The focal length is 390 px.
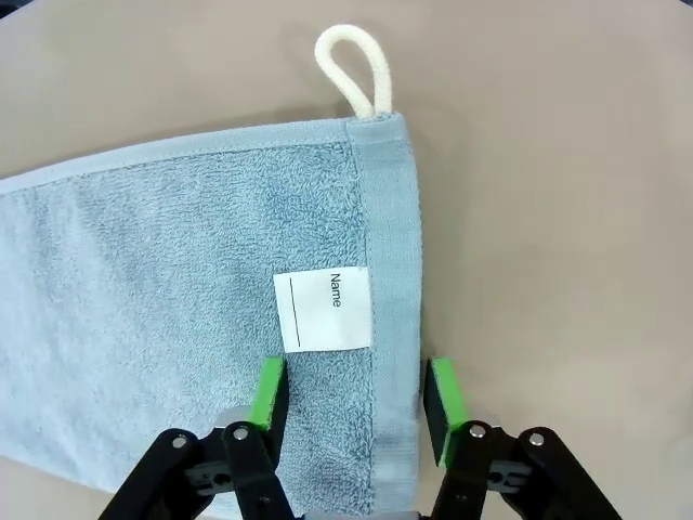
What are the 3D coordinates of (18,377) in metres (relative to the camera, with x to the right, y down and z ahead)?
(-0.202, 0.067, 0.173)

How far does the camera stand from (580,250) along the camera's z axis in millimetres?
140

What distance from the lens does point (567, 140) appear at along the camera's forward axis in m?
0.131

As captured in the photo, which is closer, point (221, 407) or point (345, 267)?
point (345, 267)

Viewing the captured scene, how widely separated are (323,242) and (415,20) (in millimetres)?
90

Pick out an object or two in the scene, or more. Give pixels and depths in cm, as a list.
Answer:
- white tag (323,310): 14.0 cm

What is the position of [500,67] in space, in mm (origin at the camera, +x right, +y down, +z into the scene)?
(57, -75, 126)

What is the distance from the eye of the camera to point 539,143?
0.433 feet

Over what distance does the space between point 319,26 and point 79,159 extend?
0.379ft

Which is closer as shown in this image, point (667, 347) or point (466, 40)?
point (466, 40)

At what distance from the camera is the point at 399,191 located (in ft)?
0.416

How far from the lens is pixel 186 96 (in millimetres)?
135

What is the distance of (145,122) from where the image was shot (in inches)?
5.43

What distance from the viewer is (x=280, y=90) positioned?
133 mm

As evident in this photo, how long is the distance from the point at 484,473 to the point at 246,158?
0.124 meters

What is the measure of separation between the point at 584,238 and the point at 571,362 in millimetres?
55

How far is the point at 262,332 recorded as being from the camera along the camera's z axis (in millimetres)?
146
